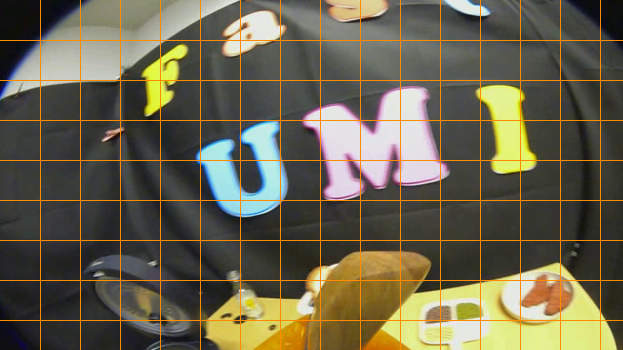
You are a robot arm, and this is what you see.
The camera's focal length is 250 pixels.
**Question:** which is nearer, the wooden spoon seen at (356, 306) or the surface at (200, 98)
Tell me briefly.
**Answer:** That would be the wooden spoon seen at (356, 306).

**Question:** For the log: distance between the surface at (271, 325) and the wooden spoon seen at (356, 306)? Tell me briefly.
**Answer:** About 69.3 centimeters apart.

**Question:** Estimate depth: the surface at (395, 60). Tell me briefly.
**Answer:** Depth: 62.4 centimeters.

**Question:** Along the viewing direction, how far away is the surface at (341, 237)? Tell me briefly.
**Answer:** About 71.2 centimeters.

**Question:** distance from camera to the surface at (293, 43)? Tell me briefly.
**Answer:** 69.7 centimeters from the camera.

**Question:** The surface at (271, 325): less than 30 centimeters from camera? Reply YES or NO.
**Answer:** NO.

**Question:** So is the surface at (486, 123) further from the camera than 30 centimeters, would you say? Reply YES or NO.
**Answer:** YES.

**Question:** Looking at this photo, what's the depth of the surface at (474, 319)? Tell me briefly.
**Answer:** 35.2 centimeters, roughly.

